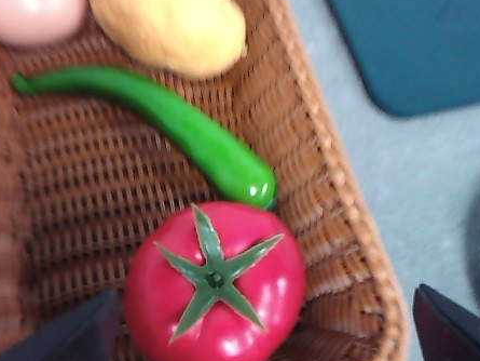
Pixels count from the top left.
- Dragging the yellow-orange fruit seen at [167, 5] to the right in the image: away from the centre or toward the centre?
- Toward the centre
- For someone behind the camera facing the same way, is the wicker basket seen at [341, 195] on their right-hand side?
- Yes
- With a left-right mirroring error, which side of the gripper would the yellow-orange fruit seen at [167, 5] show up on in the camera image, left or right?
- Right
